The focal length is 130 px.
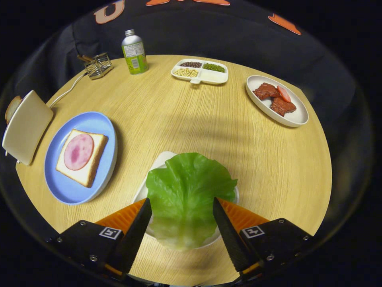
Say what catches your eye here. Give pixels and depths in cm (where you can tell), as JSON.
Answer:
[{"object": "white tray", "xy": [161, 159]}, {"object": "oval white dish", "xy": [296, 117]}, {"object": "blue plate", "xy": [61, 183]}, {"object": "toaster", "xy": [27, 131]}, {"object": "lettuce leaf", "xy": [185, 191], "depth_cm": 13.7}, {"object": "round wooden table", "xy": [171, 115], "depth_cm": 25.1}]

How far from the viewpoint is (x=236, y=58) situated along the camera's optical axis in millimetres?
426

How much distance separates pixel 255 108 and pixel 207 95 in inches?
4.60

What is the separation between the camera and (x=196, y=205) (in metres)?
0.133

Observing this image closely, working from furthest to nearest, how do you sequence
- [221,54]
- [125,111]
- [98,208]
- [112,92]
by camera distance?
[221,54], [112,92], [125,111], [98,208]

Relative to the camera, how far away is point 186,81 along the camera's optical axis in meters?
0.309

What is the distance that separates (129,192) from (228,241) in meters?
0.165

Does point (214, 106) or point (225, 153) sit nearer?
point (225, 153)

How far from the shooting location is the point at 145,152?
211mm

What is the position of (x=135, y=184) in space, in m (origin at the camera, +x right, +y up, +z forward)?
(-0.086, -0.074, 0.181)

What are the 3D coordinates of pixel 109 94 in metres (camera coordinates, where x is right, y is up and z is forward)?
(-0.227, 0.161, 0.295)

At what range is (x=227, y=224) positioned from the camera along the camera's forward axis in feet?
0.284

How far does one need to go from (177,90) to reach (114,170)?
24.5 centimetres

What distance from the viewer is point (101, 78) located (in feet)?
1.169

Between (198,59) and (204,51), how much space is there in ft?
0.377

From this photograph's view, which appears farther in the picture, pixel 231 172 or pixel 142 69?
pixel 142 69

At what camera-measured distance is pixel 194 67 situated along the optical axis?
1.054 ft

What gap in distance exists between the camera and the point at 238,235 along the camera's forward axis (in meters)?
0.066
